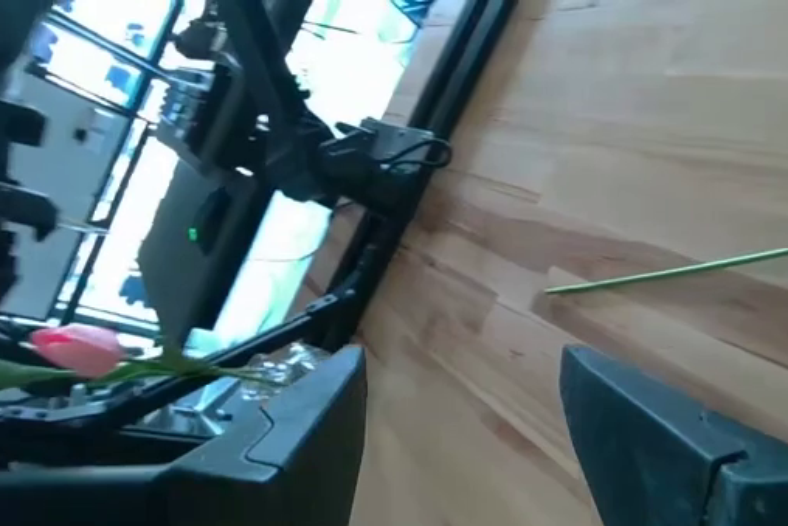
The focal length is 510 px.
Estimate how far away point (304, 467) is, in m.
0.06
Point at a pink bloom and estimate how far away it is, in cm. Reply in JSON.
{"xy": [78, 346], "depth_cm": 29.1}
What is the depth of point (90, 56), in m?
2.80
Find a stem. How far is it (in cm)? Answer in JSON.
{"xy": [739, 261], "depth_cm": 32.4}
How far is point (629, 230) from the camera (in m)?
0.39
